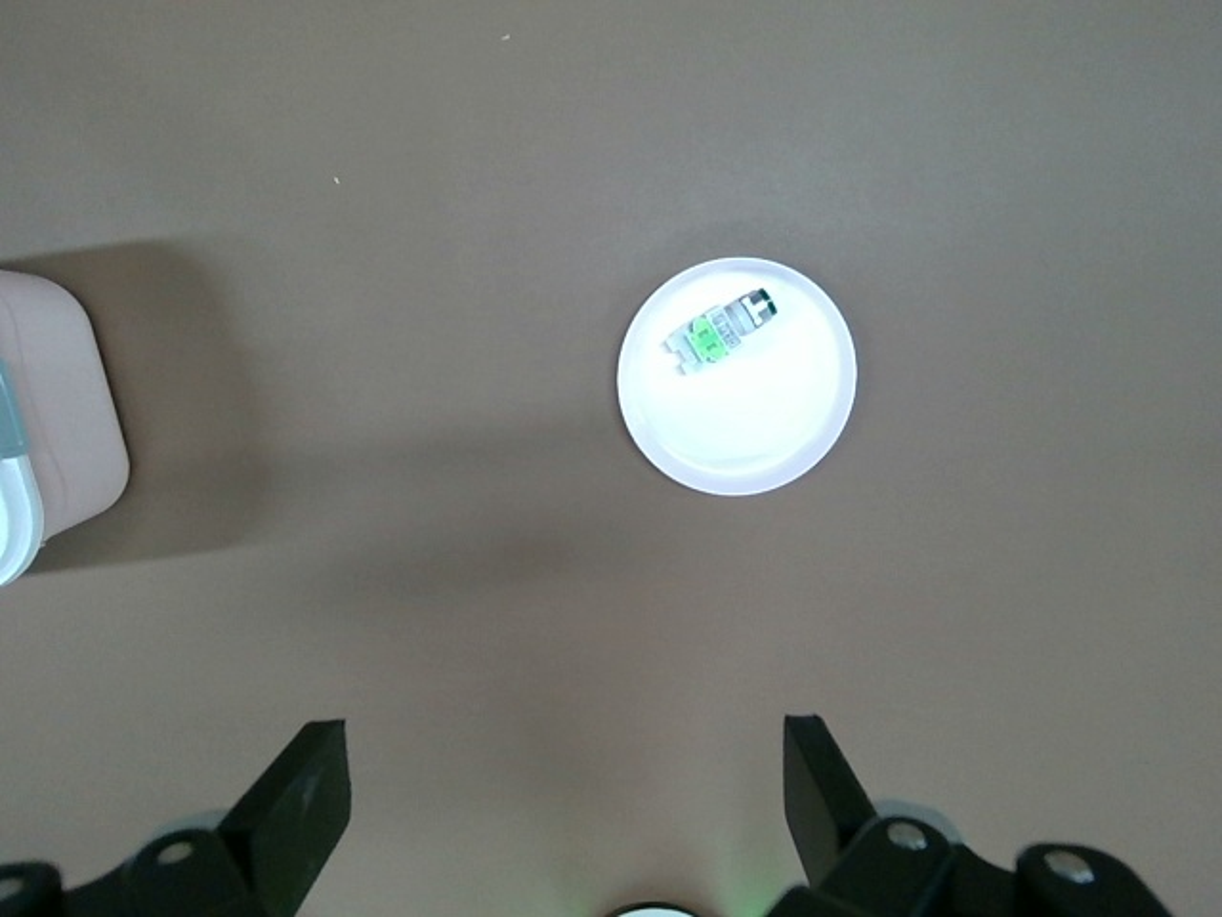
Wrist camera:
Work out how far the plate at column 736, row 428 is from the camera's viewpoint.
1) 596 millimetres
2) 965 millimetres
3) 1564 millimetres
1
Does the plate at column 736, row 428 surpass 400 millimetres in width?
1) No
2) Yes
1
